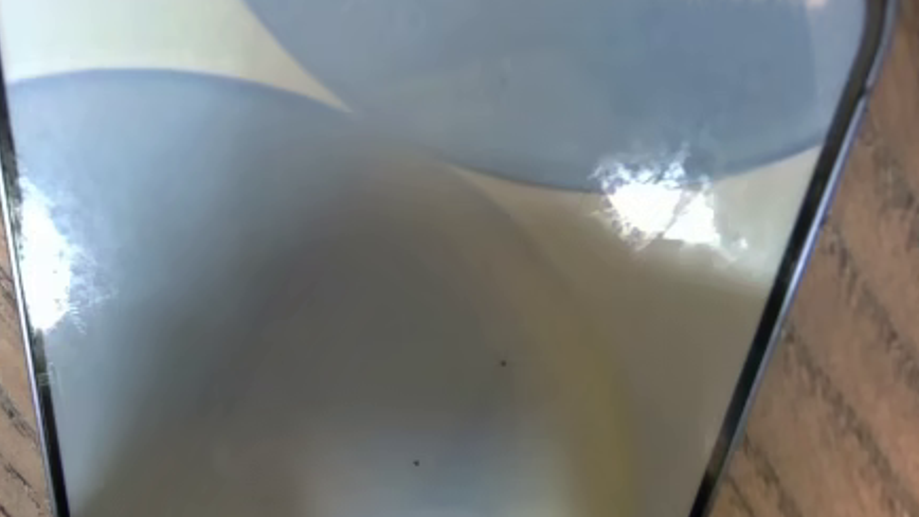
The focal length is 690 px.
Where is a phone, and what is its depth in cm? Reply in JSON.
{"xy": [413, 208], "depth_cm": 6.3}
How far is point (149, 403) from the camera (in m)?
0.073
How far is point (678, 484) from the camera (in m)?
0.076
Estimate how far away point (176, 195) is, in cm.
6.4
